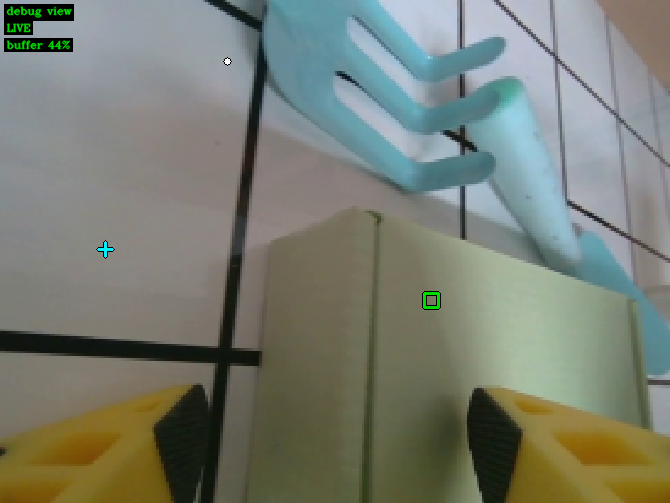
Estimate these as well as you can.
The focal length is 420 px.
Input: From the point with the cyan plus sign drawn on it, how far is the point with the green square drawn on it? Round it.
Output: 8 centimetres
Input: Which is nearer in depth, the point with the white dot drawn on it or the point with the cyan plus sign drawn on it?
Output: the point with the cyan plus sign drawn on it
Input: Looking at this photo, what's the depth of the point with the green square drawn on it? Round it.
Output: 10 centimetres
